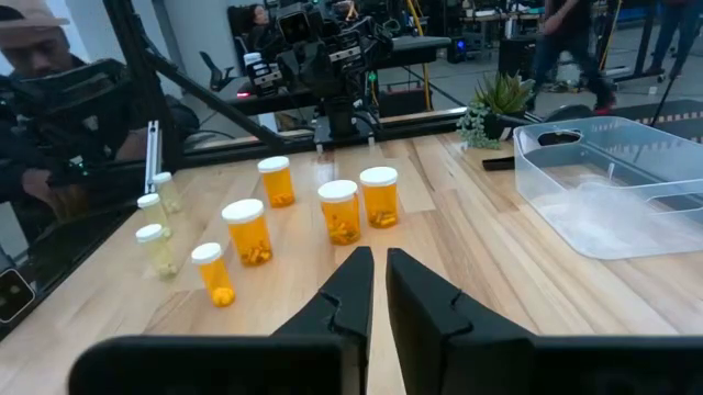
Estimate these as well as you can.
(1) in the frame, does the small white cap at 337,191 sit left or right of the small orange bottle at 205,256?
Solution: Right
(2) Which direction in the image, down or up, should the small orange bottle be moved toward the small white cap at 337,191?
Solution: Up
